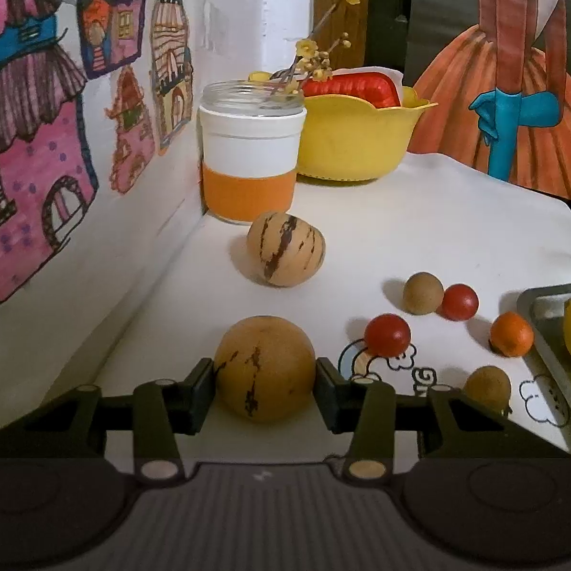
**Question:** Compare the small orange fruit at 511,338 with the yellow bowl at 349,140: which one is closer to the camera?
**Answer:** the small orange fruit

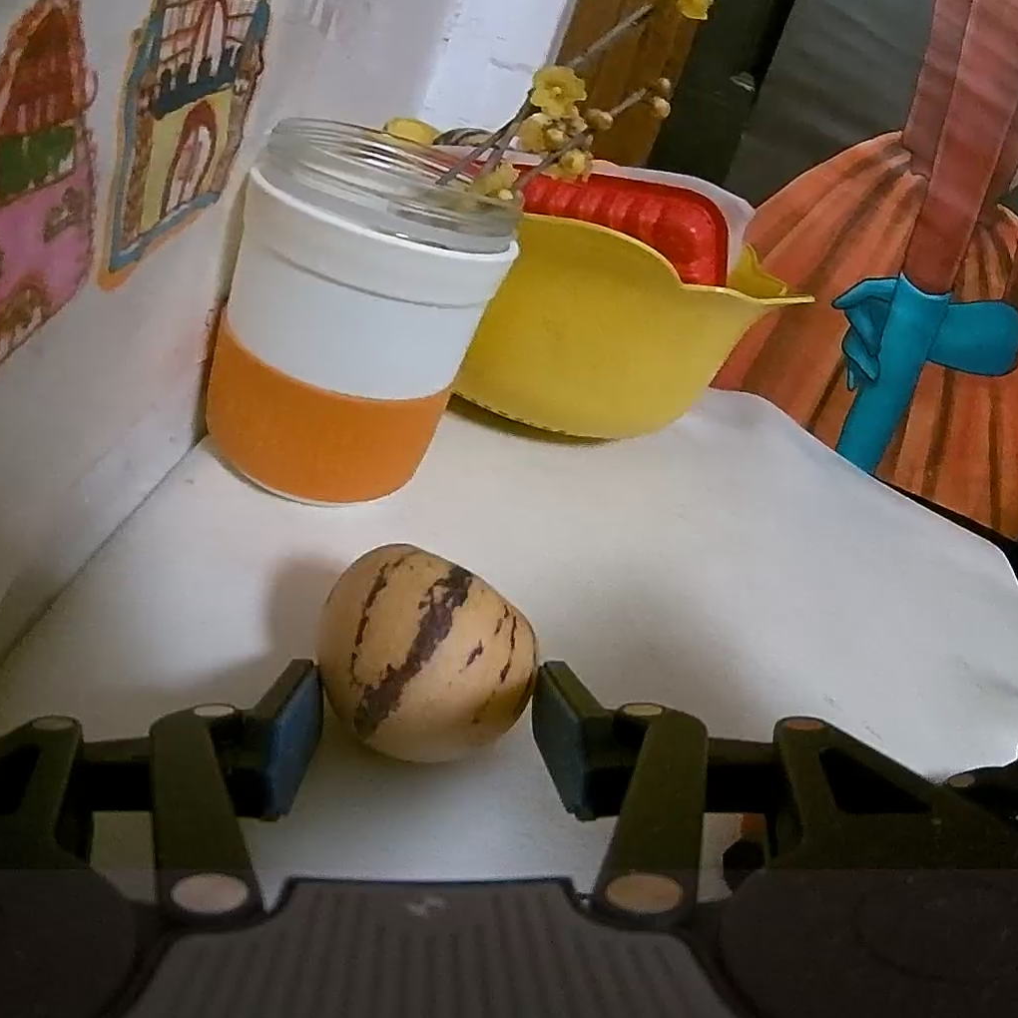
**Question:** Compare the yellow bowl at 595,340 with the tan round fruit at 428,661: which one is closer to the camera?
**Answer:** the tan round fruit

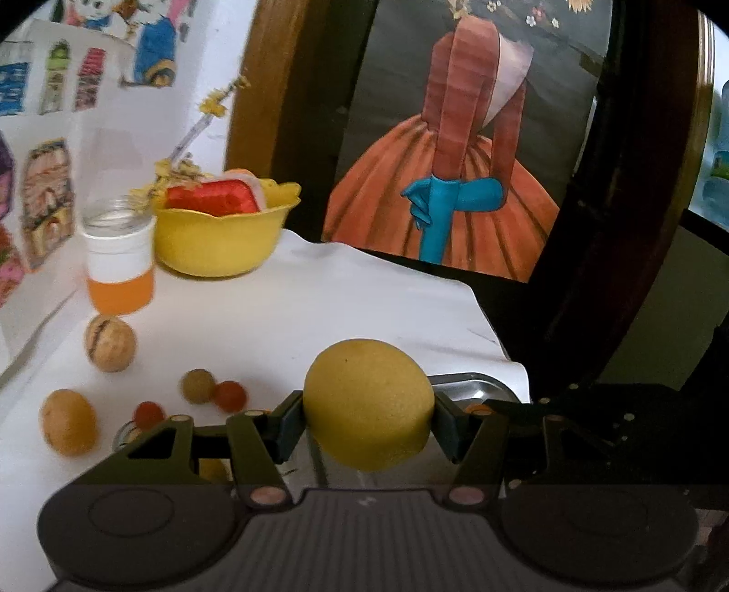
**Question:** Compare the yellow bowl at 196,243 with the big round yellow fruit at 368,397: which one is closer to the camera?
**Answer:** the big round yellow fruit

